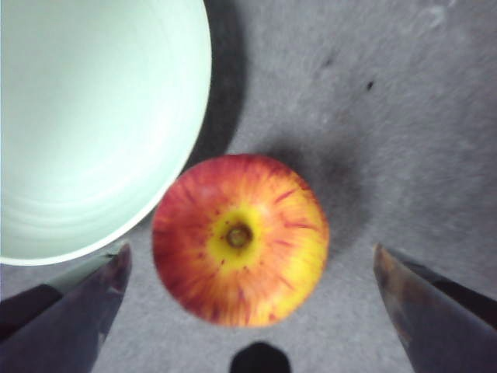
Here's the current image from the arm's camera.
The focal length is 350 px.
[INFO] depth reading for the plate located at 106,79 (millimeters): 202
[INFO] the apple located at 242,231 real width (millimeters): 64
[INFO] sensor-to-apple located at 242,231 distance (millimeters): 127
